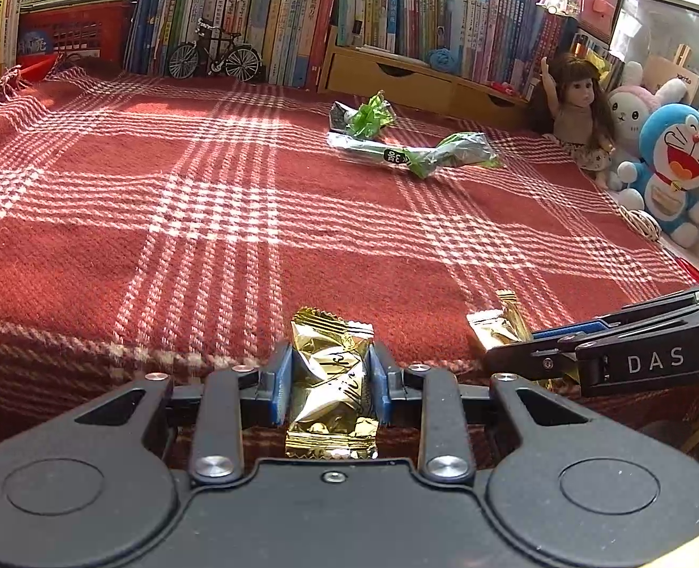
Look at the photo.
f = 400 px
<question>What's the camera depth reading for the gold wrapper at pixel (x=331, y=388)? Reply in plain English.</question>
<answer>It's roughly 130 millimetres from the lens.</answer>
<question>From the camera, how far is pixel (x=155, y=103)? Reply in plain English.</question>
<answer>It's about 413 millimetres away.</answer>
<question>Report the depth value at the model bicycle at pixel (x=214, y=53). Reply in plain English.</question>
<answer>Around 588 millimetres.</answer>
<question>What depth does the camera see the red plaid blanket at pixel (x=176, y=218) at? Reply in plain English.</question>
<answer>The red plaid blanket at pixel (x=176, y=218) sits about 247 millimetres away.</answer>
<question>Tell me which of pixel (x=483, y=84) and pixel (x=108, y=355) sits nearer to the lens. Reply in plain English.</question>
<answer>pixel (x=108, y=355)</answer>
